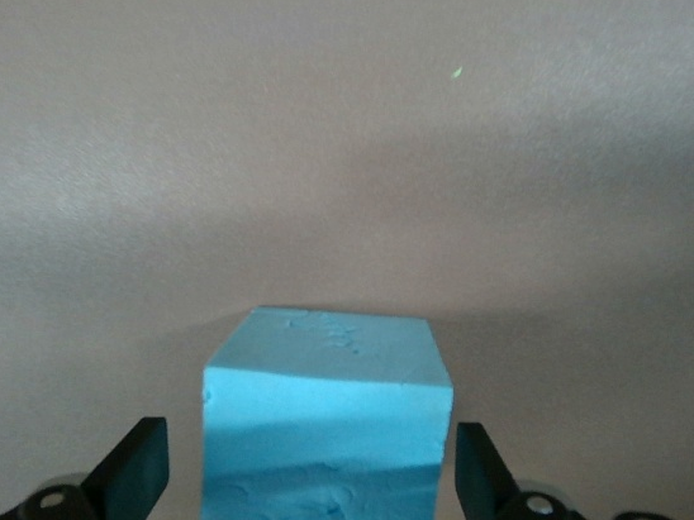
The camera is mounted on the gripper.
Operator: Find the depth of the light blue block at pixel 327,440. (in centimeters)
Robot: About 12.2 cm.
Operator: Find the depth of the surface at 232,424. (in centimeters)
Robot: About 12.2 cm.
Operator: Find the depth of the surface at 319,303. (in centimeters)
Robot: About 17.5 cm.
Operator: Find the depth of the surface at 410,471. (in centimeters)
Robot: About 12.2 cm.
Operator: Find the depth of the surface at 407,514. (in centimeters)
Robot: About 12.4 cm.
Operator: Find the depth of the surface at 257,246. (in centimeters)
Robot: About 17.2 cm.
